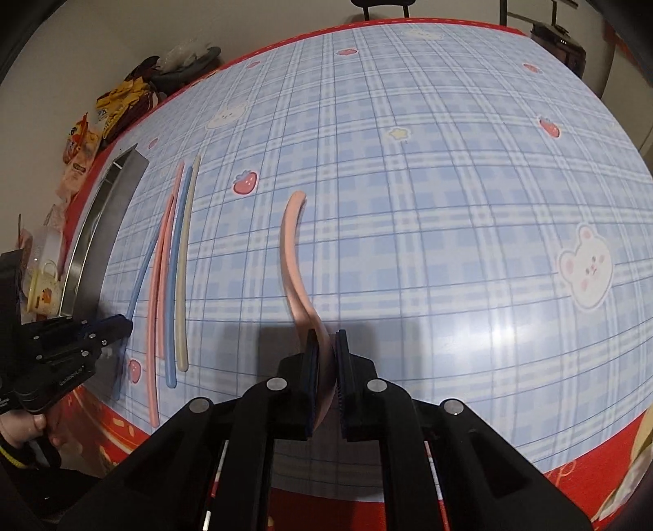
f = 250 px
[request] Is the point at <385, 369> more than 3 in from where the picture was taken?
[reply] Yes.
[request] distance the point at <178, 181> and the point at <334, 279>
[reply] 8.8 in.
[request] Estimate depth: the point at <307, 463>.
[reply] 4.6 in.
[request] Tell me which of the point at <249, 254> and the point at <334, 279> is more distant from the lens.
[reply] The point at <249, 254>.
[request] Where along the depth axis is the point at <220, 280>, counting from the camera?
[reply] 6.9 in.
[request] distance from camera to the point at <178, 181>?
[reply] 9.4 in.
[request] From this vantage point, how far off is the point at <516, 164>?
[reply] 5.3 in.
